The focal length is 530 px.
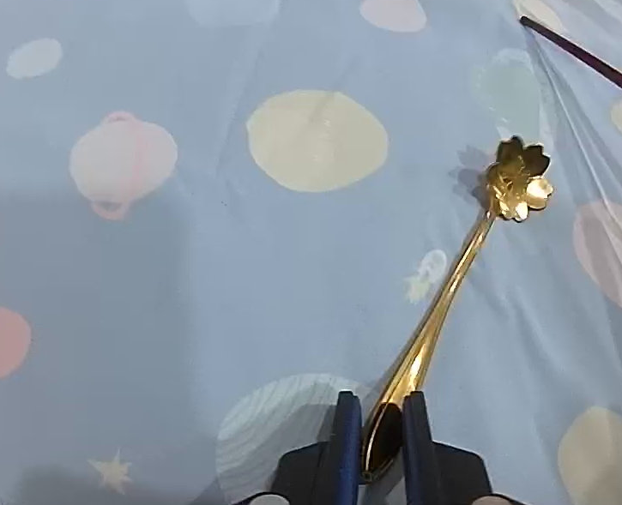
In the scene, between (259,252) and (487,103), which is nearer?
(259,252)

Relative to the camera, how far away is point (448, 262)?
15.2 centimetres

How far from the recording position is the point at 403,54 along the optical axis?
20.3 centimetres

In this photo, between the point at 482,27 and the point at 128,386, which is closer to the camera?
the point at 128,386

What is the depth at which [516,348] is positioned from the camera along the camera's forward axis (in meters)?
0.14

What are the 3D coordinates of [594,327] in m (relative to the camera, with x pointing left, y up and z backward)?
(-0.087, -0.023, -0.146)

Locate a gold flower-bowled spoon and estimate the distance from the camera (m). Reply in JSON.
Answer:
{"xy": [465, 261], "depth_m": 0.153}

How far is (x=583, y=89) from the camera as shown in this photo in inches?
8.35

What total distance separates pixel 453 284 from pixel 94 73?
5.70 inches

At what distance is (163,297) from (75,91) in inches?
3.53

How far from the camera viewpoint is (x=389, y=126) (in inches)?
7.03

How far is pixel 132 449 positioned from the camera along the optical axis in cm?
11.2

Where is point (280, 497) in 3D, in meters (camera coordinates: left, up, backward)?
(0.006, -0.040, -0.081)

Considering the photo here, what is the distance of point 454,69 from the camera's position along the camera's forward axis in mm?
202

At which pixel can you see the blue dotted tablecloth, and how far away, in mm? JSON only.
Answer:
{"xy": [122, 314], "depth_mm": 129}

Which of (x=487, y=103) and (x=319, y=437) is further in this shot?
(x=487, y=103)

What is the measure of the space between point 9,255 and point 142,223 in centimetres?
4.1

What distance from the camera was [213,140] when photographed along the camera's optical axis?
164 mm

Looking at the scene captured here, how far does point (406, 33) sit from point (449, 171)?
7.9cm
